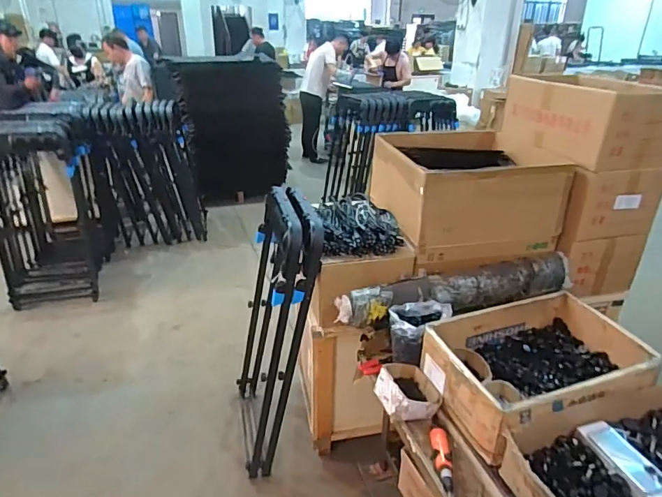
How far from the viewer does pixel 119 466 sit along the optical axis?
2006 mm

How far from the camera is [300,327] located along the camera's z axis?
1543 millimetres

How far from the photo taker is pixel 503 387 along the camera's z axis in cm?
121.7

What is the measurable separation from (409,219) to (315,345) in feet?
1.838

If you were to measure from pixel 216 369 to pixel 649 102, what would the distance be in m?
2.164

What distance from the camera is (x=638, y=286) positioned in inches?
85.62

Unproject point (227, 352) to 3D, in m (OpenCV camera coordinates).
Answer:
(-0.561, 0.565, 2.478)

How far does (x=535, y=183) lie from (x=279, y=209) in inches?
34.84

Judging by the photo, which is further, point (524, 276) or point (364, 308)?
point (524, 276)

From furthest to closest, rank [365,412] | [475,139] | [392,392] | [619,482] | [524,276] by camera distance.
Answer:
[475,139], [365,412], [524,276], [392,392], [619,482]

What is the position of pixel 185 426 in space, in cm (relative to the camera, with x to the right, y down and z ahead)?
(-68.7, 84.1, 216.0)

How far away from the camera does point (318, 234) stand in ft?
4.742

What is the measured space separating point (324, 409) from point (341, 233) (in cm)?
69.7

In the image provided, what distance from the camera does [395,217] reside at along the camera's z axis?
1.751 m

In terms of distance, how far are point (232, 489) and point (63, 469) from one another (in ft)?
2.566

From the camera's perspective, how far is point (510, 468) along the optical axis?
1005 millimetres

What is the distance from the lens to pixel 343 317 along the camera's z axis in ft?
4.711

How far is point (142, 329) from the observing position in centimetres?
262.5

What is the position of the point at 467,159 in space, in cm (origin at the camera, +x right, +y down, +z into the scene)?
(58.7, -38.3, 196.8)

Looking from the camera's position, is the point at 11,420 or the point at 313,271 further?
the point at 11,420

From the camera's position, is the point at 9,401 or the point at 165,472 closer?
the point at 165,472

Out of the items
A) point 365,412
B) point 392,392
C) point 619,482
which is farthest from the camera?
point 365,412

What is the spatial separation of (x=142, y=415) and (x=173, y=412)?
0.477 feet
